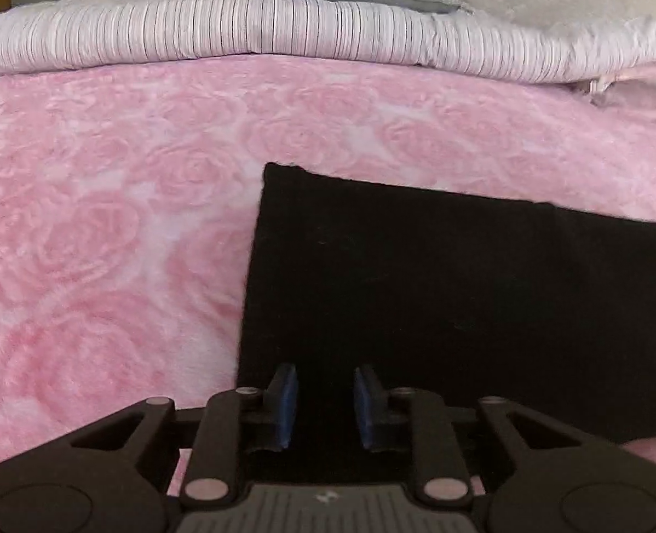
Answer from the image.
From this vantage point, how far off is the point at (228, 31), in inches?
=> Approximately 22.1 in.
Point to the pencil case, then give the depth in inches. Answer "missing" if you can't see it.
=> missing
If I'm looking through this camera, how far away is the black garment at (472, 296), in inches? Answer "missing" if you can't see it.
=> Approximately 8.9 in.
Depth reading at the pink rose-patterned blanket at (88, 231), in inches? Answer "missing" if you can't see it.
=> About 10.9 in from the camera.
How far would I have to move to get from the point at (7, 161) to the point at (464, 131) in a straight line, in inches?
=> ~21.8 in
